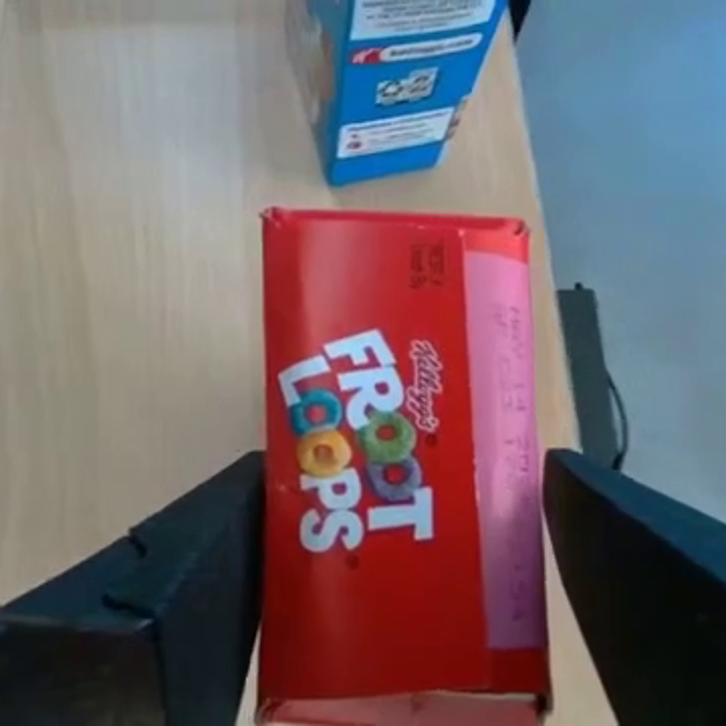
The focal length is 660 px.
Along the gripper's pointing direction, the blue box @ column 386, row 53 lies ahead of the fingertips by 9 cm.
Getting the fingertips onto the red cardboard cereal box @ column 404, row 612 requires moving 0 cm left, 0 cm down and 3 cm back.
